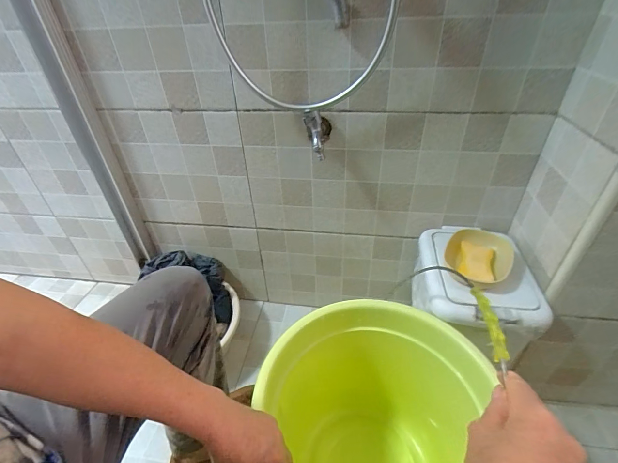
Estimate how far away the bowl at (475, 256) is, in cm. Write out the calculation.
Opposite edges: (444, 256), (514, 256)
True size ≈ 13.5 cm
Apparent size = 514 - 444 = 70 px
Focal length ≈ 320 px
Distance = focal length * true size / apparent size = 320 * 13.5 / 70 = 61.7 cm
